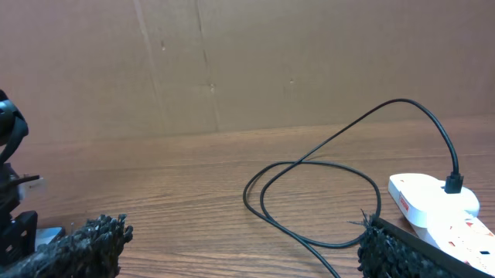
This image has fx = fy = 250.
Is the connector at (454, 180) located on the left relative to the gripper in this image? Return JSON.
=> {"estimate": false}
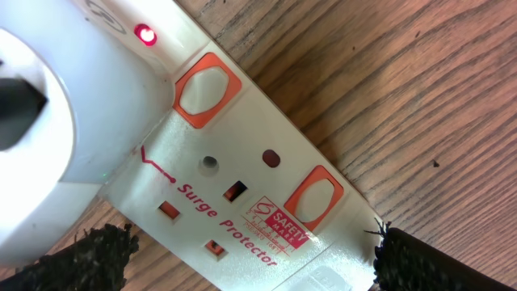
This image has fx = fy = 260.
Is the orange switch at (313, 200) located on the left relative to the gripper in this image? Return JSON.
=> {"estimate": false}
